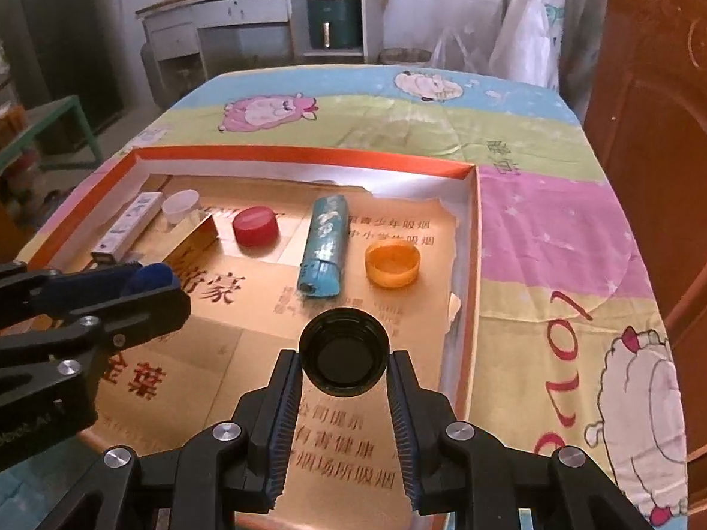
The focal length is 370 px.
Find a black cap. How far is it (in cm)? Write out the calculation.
Pixel: (344, 351)
Edge pixels: (323, 312), (367, 391)
Size in the image = sqrt((367 - 323)^2 + (391 - 312)^2) = 90 px
Physical size ≈ 3.0 cm
Distance = focal length * physical size / size in the image = 370 * 3.0 / 90 = 12.3 cm
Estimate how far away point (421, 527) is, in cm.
11.9
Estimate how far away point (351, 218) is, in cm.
24.6
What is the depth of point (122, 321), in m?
0.115
